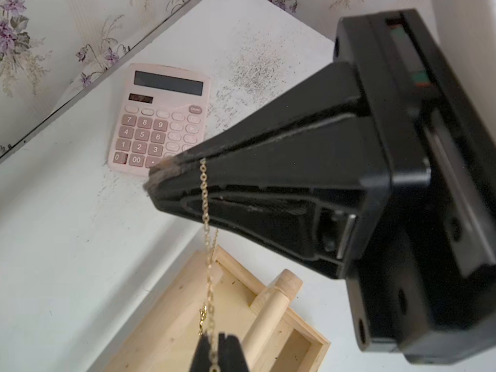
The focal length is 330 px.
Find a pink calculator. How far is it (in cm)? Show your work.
Pixel: (165, 101)
Edges: (119, 113), (204, 130)
Size in pixels = √((204 - 119)² + (130 - 113)²) = 87 px
True size ≈ 11.8 cm
Depth = focal length × true size / size in pixels = 330 × 11.8 / 87 = 44.8 cm
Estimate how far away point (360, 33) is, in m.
0.122
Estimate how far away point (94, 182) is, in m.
0.425
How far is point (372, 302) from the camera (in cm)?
12.1
